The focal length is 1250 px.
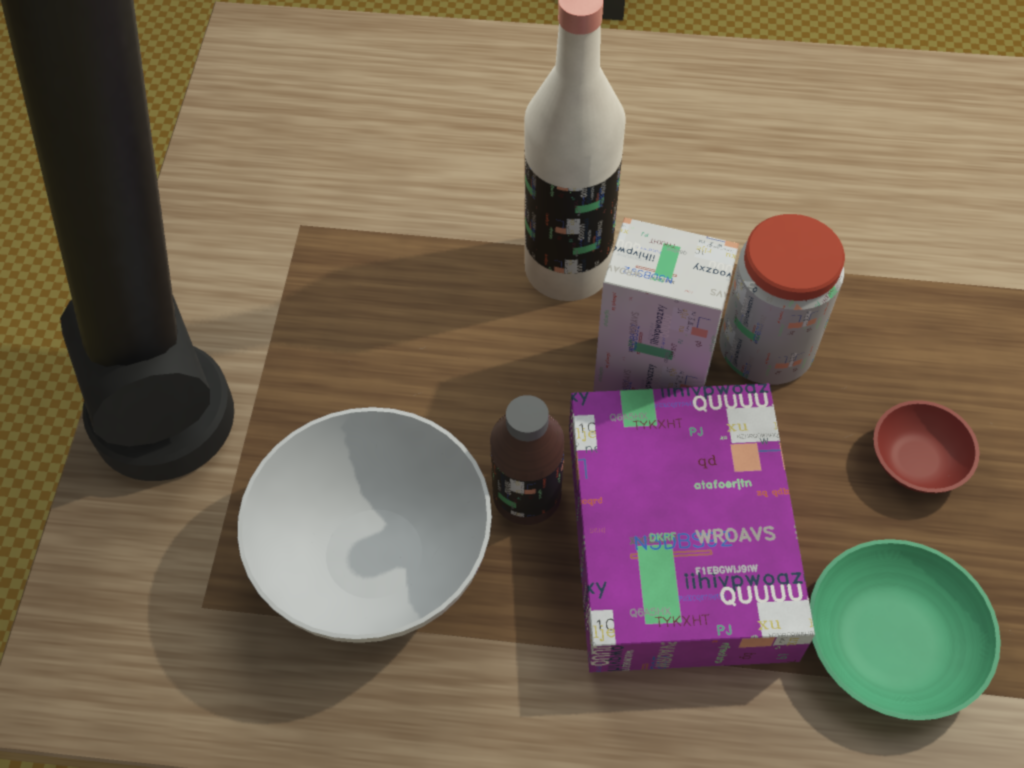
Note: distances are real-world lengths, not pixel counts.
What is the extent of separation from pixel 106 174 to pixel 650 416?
434 millimetres

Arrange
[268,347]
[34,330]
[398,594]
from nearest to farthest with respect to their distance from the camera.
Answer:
[398,594] < [268,347] < [34,330]

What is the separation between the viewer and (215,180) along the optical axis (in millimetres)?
1158

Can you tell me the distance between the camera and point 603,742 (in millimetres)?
889

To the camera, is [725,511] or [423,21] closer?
[725,511]

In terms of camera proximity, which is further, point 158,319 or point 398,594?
point 398,594

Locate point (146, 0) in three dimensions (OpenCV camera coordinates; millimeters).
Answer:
(-666, -699, 2287)

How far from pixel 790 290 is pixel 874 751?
0.335m

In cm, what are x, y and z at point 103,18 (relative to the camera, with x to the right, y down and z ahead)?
(-21.4, -19.2, 65.8)

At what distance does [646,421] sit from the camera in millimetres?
956

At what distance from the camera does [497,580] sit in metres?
0.953

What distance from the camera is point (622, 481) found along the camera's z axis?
93.0cm

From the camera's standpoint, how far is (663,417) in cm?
95.7

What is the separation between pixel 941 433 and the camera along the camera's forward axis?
1004 millimetres

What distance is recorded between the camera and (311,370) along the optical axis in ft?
3.448

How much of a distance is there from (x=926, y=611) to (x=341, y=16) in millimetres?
796

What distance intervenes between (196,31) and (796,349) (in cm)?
160.1
